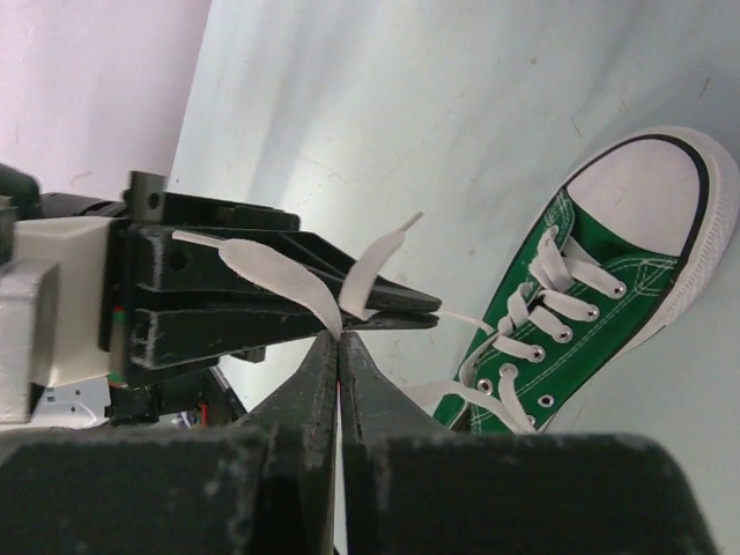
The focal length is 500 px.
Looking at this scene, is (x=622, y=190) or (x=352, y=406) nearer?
(x=352, y=406)

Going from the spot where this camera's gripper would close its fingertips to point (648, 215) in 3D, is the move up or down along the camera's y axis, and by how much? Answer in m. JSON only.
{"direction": "up", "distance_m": 0.048}

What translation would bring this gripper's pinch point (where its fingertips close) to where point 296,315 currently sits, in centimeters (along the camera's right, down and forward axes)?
(-2.0, -0.3, 5.2)

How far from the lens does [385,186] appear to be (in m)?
0.435

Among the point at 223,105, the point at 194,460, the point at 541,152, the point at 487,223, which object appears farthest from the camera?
the point at 223,105

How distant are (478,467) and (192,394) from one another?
26.56 inches

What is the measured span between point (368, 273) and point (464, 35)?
0.264m

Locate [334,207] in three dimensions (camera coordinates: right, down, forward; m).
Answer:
(-0.035, -0.068, 0.484)

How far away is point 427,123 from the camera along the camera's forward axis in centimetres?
40.3

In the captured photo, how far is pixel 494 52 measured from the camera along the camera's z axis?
1.179 feet

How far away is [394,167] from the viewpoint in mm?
427

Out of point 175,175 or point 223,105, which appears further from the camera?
point 175,175

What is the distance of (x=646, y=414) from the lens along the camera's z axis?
289 mm

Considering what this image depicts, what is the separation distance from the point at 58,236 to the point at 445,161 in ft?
0.968

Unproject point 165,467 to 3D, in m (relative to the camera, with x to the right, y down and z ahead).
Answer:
(-0.014, 0.013, 0.032)

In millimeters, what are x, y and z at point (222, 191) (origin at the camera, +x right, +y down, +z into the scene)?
(-196, -114, 648)

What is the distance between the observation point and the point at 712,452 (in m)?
0.267

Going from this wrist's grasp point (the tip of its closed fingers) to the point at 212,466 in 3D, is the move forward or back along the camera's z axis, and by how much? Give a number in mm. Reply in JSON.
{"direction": "back", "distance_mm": 117}

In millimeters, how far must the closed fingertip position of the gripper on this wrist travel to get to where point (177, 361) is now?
68

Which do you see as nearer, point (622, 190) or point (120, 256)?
point (120, 256)

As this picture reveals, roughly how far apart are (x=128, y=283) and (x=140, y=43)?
2.118 ft

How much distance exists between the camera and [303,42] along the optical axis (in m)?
0.522

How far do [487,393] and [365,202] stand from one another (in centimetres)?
22.5

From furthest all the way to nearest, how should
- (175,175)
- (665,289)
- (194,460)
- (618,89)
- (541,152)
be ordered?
1. (175,175)
2. (541,152)
3. (618,89)
4. (665,289)
5. (194,460)

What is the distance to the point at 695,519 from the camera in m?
0.032

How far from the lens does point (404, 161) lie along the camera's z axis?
420 mm

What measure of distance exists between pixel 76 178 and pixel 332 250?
2.135 feet
